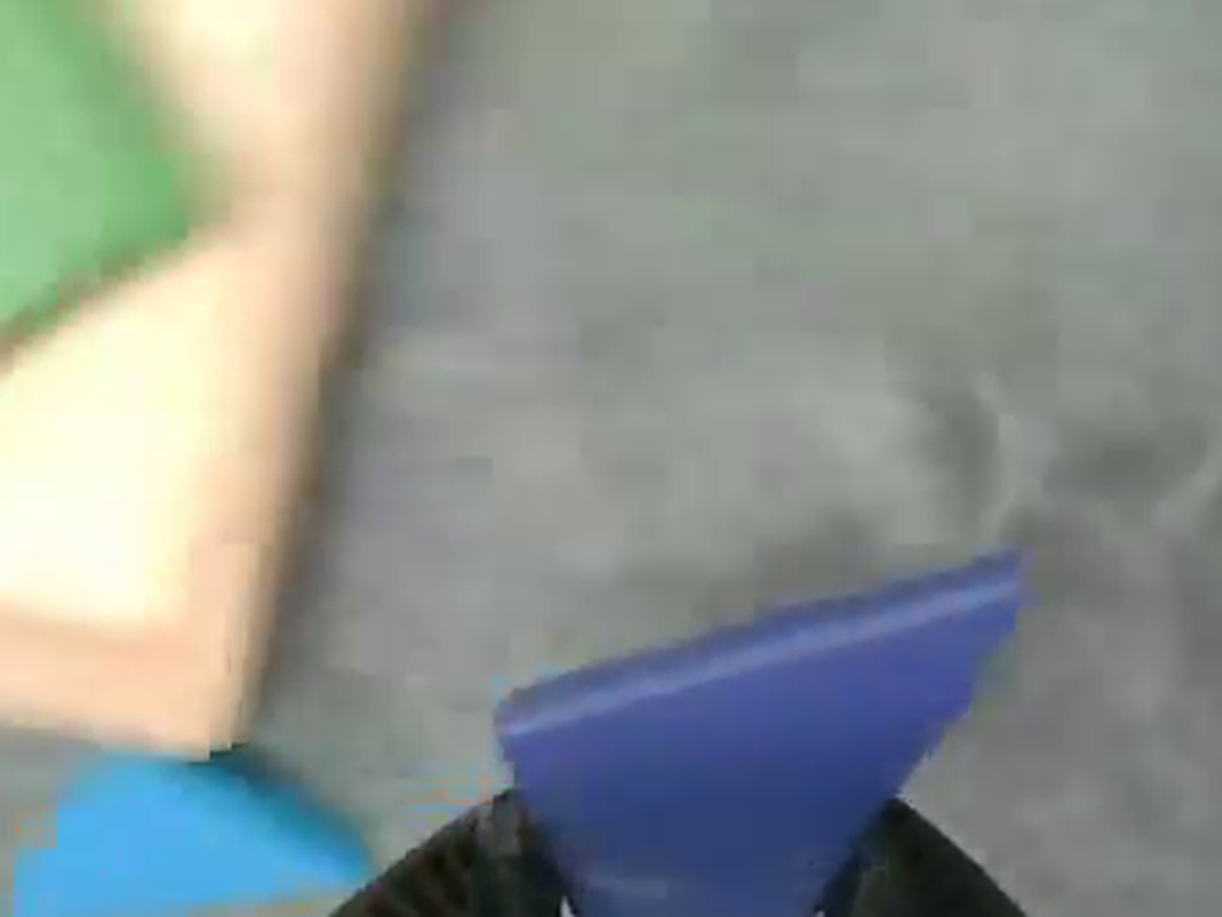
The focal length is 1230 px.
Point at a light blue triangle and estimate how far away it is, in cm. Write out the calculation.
Location: (164, 839)
Endpoints: (16, 862), (332, 807)
Span in the image = √((332 − 16)² + (862 − 807)²) = 321 px
True span ≈ 4.0 cm
Distance = focal length × true span ÷ span in the image = 1230 × 4.0 ÷ 321 = 15.3 cm
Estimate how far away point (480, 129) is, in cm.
13.7
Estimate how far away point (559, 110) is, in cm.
13.6
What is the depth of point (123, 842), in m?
0.154
